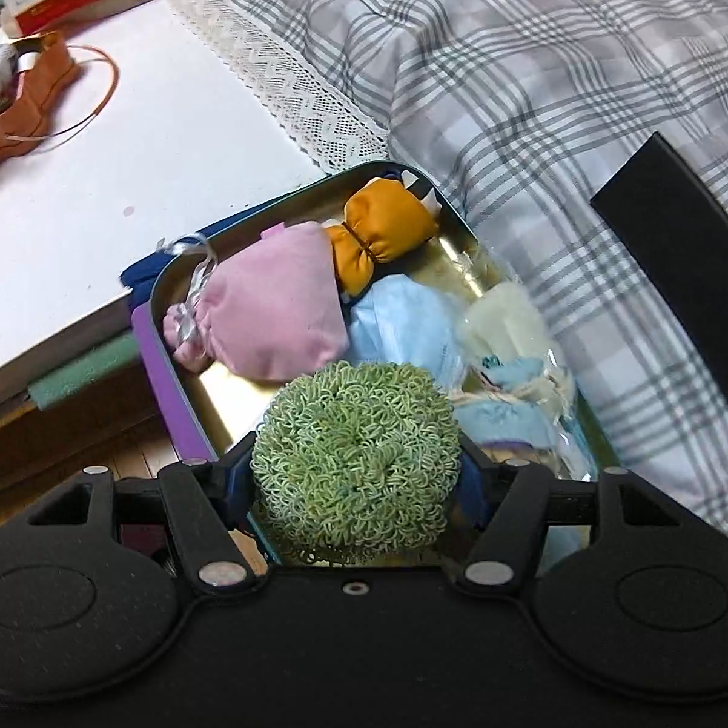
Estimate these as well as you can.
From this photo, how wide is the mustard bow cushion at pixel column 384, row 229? 6.3 centimeters, roughly.
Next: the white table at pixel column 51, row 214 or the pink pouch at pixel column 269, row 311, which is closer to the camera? The pink pouch is closest.
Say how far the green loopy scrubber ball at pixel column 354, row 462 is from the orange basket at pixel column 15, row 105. That's roughly 45.4 centimeters.
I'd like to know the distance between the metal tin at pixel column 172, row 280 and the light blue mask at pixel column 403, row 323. ~14.1 centimeters
